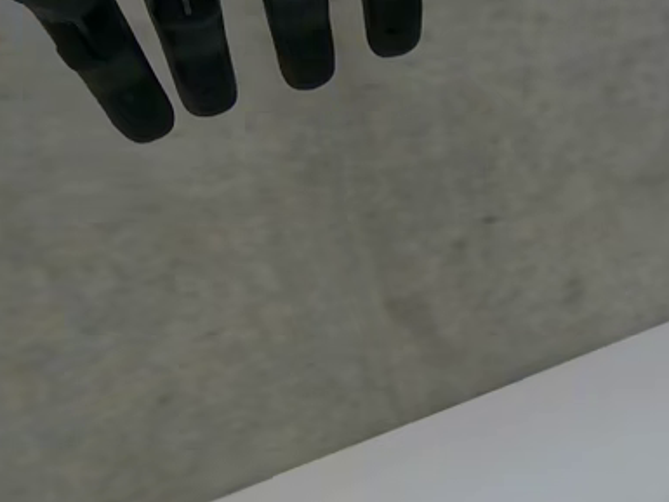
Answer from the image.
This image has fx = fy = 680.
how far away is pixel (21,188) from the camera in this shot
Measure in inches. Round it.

Around 23 inches.

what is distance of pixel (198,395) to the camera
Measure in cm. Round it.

Around 62 centimeters.

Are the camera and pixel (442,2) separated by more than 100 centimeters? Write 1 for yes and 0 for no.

0

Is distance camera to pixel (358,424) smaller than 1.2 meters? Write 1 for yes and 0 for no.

1

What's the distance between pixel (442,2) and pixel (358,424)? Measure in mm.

Around 414 millimeters.

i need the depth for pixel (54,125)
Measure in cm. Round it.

Around 60 centimeters.

